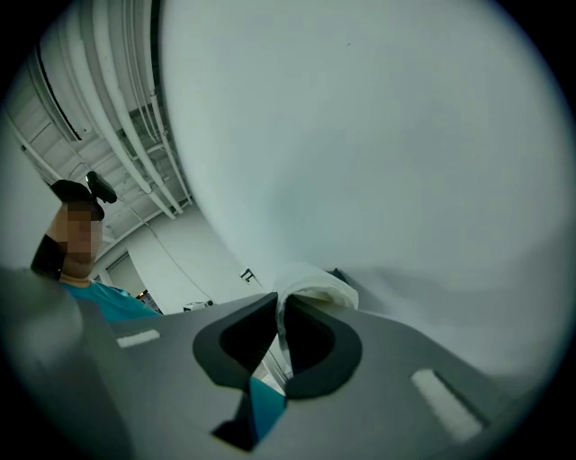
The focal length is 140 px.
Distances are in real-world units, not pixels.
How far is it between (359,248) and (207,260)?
2358mm

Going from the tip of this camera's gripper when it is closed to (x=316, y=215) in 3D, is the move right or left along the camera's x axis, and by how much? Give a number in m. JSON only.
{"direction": "right", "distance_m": 0.052}

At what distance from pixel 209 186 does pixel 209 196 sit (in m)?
0.167

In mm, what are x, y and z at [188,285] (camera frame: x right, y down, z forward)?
(-1572, 934, 1811)

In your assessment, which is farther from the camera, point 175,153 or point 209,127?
point 175,153

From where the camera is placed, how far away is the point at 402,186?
0.310 feet

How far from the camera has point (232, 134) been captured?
233 millimetres

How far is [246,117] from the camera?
0.180 meters

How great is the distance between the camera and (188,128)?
429 millimetres

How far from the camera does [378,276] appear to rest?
6.68 inches

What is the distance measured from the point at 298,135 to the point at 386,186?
111 millimetres

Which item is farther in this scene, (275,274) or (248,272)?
(248,272)

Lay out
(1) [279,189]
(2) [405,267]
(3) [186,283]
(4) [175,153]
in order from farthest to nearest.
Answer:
(3) [186,283] → (4) [175,153] → (1) [279,189] → (2) [405,267]

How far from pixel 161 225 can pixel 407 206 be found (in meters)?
2.878

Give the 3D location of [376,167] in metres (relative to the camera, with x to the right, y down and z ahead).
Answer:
(0.082, -0.054, 0.104)

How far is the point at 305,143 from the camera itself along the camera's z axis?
0.466 ft

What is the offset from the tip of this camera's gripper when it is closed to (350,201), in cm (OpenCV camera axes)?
(8.0, -8.2, 3.8)

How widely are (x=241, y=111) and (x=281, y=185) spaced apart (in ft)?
0.473

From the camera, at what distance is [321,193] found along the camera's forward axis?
169 millimetres

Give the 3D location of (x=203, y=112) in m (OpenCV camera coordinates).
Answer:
(-0.221, -0.308, 0.265)

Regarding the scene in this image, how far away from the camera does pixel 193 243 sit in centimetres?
199.4

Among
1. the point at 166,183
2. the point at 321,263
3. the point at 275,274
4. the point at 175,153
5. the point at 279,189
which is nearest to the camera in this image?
the point at 279,189

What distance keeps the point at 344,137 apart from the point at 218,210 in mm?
850

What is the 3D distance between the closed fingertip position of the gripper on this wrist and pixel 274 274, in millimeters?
558

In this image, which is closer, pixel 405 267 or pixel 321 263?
pixel 405 267

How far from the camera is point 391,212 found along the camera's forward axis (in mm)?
115

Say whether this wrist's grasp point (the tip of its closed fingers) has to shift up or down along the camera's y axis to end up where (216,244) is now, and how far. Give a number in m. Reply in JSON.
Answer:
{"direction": "down", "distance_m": 0.239}
